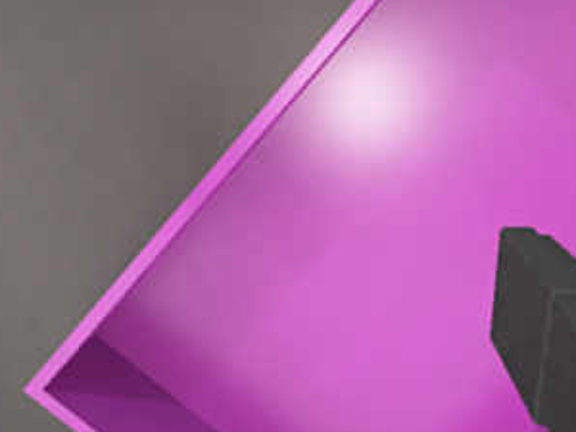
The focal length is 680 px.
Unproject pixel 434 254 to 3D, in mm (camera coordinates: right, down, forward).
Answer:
(41, 11, 187)

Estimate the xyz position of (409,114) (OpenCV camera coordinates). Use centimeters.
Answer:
(3.2, -2.7, 18.0)

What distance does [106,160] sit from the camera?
19.2cm

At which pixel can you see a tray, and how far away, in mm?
[465, 118], 179 mm

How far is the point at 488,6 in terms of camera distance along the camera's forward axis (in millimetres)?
172

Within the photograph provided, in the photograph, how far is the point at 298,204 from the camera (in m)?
0.19

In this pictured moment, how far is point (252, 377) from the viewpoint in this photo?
199 mm

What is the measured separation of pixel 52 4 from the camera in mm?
185

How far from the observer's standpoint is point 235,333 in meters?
0.20

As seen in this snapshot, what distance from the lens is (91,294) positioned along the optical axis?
20.1 centimetres

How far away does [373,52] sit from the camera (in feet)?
0.58
